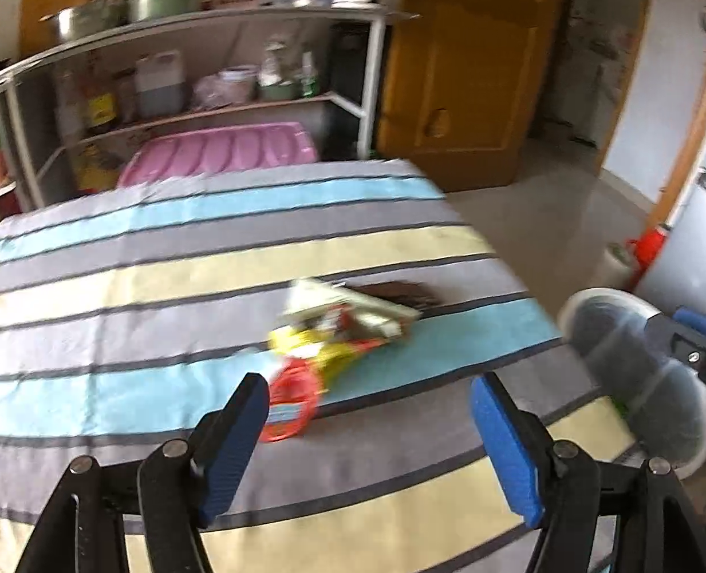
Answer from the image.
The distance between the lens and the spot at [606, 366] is 374 millimeters.
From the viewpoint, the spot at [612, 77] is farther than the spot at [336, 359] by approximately 2145 millimeters.
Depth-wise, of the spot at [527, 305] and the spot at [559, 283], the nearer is the spot at [527, 305].
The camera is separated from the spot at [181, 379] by 190 millimeters.
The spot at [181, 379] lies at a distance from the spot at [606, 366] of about 481 millimeters.
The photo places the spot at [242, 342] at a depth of 215 millimeters.
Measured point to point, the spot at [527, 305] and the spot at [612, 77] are 3825 millimeters apart.
